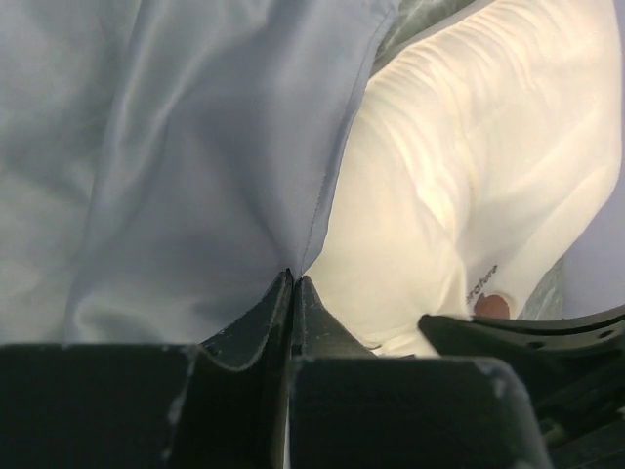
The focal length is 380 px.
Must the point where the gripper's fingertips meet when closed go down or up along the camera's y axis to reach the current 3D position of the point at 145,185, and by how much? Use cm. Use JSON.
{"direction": "up", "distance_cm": 4.2}

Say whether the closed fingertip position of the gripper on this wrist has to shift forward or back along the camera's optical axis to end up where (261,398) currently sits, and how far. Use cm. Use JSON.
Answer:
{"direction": "back", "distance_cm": 9.1}

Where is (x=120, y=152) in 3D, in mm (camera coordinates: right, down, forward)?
(-87, -39, 174)

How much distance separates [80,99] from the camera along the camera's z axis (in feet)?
0.68

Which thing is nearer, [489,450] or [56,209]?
[489,450]

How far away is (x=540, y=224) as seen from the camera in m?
0.33

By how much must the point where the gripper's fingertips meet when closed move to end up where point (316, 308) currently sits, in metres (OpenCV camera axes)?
(0.008, 0.002, -0.042)

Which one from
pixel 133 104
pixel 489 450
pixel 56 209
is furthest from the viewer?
pixel 56 209

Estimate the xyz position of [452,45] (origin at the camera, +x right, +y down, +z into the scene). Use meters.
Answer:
(0.095, -0.128, 0.253)

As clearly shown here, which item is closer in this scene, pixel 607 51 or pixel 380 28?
pixel 380 28

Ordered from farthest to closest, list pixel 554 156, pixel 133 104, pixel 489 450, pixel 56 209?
pixel 554 156
pixel 56 209
pixel 133 104
pixel 489 450

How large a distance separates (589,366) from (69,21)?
0.31 m

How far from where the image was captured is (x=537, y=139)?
0.31m

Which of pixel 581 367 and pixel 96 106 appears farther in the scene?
pixel 96 106

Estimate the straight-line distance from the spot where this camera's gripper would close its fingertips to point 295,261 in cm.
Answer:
2.0

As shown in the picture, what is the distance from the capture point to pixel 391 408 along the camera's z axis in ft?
0.10

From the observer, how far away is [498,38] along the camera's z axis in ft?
0.90

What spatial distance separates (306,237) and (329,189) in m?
0.03

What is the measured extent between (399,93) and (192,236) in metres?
0.14

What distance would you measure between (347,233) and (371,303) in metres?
0.05

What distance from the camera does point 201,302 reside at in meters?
0.18

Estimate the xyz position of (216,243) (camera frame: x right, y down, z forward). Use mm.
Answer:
(-43, 3, 174)

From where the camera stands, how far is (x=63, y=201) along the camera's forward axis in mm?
210

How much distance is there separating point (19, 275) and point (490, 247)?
316mm

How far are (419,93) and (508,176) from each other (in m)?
0.12

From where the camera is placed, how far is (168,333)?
0.580ft

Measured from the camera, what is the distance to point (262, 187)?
170 millimetres
